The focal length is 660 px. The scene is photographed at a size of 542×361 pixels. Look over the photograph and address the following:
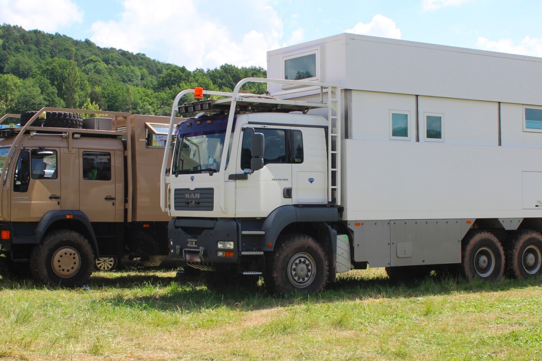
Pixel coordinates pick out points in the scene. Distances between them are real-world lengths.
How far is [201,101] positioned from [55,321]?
4.13 m

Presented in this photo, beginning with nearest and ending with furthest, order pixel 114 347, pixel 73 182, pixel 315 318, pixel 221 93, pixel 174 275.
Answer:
1. pixel 114 347
2. pixel 315 318
3. pixel 221 93
4. pixel 73 182
5. pixel 174 275

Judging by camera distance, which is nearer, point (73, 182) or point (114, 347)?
point (114, 347)

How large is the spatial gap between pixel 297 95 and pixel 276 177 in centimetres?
235

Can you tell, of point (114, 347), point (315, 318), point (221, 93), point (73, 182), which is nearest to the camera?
point (114, 347)

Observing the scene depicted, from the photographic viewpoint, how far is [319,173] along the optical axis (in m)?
10.9

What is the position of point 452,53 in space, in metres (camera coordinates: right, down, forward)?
(3.47, -2.43, 12.62)

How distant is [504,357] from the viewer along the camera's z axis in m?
6.78

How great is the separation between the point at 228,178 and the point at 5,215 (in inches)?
180

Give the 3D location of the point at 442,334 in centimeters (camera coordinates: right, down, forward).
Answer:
(203, 182, 782)

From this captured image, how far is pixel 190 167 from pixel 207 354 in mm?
4311

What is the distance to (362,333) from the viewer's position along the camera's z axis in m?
8.05

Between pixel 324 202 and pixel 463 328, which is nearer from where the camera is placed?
pixel 463 328

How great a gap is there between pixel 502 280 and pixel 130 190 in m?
7.48

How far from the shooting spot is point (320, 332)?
8055 millimetres

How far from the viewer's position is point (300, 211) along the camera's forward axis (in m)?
10.5

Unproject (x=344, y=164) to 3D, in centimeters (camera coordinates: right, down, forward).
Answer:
(124, -26, 1113)

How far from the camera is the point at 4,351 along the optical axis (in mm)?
6734

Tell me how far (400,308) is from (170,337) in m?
3.57

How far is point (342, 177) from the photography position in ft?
36.6

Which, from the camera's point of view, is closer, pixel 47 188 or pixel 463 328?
pixel 463 328

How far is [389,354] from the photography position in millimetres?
7031

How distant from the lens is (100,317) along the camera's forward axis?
869cm
